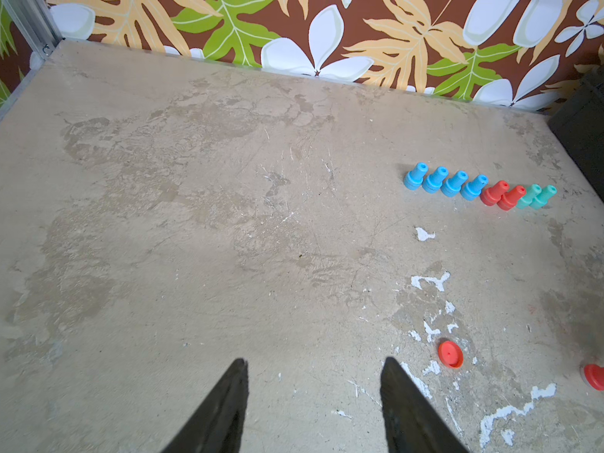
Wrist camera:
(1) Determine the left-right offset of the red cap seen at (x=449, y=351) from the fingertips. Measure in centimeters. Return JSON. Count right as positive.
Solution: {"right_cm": 15.2}
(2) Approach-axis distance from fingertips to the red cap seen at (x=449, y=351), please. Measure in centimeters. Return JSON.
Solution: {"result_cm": 14.3}
